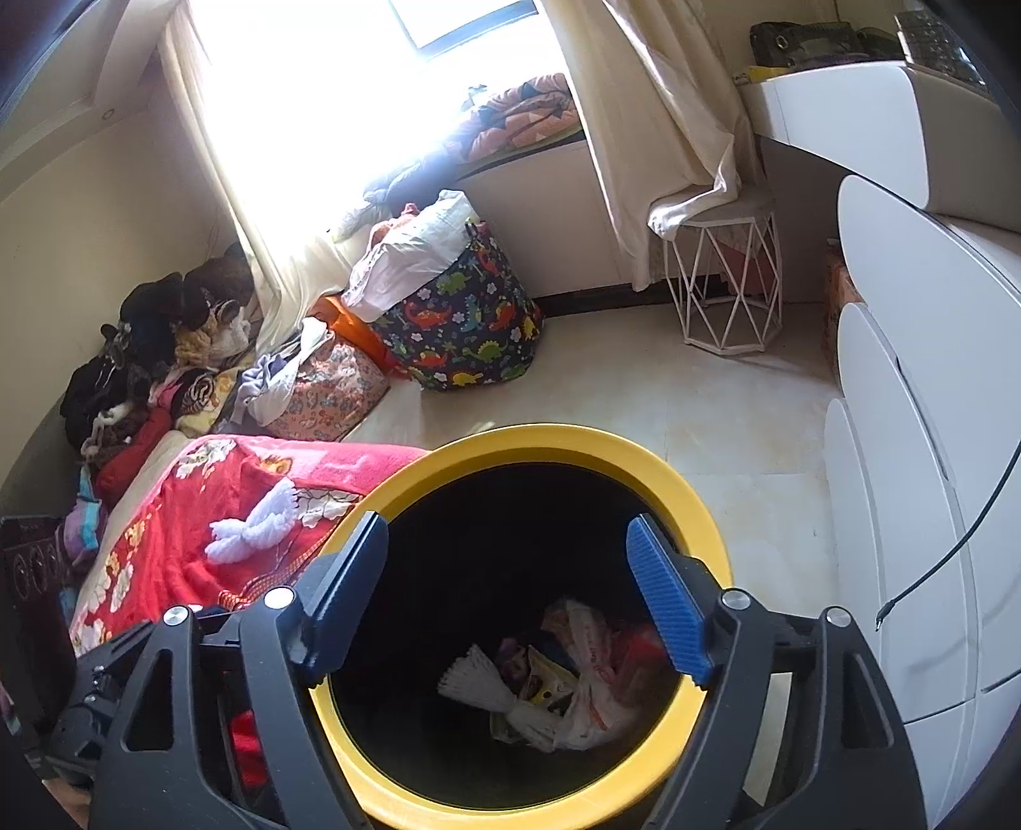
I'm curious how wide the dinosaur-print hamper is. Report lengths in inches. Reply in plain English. The breadth of the dinosaur-print hamper is about 19.5 inches.
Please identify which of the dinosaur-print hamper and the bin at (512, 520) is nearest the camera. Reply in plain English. Between the dinosaur-print hamper and the bin at (512, 520), the one closer to the camera is the bin.
